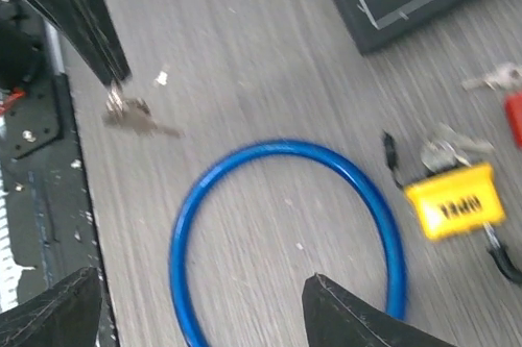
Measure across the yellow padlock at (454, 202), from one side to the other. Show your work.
Physical span ~ 3.6 cm
Edges: (446, 173), (463, 232)
Span in pixels = sqrt((463 - 446)**2 + (232 - 173)**2) = 61 px
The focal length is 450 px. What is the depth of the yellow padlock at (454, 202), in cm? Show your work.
Distance = focal length * physical span / span in pixels = 450 * 3.6 / 61 = 26.6 cm
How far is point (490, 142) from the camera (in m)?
0.284
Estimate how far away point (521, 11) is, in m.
0.286
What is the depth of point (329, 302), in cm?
11.7
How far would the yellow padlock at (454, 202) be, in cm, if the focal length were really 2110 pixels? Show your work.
Distance = focal length * physical span / span in pixels = 2110 * 3.6 / 61 = 124.5 cm
